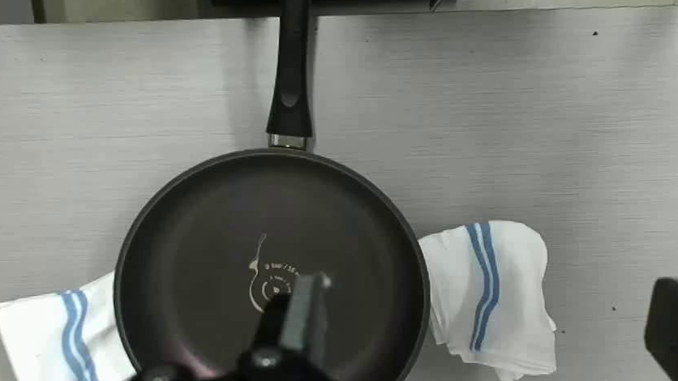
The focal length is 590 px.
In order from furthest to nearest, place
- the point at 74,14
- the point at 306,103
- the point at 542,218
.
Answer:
the point at 74,14 > the point at 542,218 > the point at 306,103

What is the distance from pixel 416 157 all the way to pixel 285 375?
52.9 centimetres

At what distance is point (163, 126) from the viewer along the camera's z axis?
632 mm

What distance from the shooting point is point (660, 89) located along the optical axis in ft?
1.986

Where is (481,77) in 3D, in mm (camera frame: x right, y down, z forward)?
(146, -115, 611)

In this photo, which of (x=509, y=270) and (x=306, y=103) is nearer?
(x=306, y=103)

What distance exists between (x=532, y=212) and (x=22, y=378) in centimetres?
57.6

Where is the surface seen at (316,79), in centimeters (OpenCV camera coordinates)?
(-2.2, -11.2, 61.8)

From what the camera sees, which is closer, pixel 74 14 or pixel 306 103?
pixel 306 103

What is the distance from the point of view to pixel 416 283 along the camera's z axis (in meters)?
0.621

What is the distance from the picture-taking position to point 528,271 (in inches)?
25.05

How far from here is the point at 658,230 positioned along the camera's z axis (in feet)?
2.061

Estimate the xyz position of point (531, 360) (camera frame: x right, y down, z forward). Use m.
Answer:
(0.219, 0.193, 0.653)

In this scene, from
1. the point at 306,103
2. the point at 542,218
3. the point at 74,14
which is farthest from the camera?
the point at 74,14

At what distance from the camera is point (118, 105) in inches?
24.79

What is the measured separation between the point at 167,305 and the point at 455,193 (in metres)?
0.333

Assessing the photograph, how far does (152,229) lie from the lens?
2.025ft

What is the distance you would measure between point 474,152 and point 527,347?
230 mm

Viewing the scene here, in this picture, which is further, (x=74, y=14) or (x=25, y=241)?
(x=74, y=14)

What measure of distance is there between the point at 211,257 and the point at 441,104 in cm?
29.1

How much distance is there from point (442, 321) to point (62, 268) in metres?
0.419

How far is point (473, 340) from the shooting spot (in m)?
0.650

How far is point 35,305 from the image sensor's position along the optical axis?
64.8 centimetres
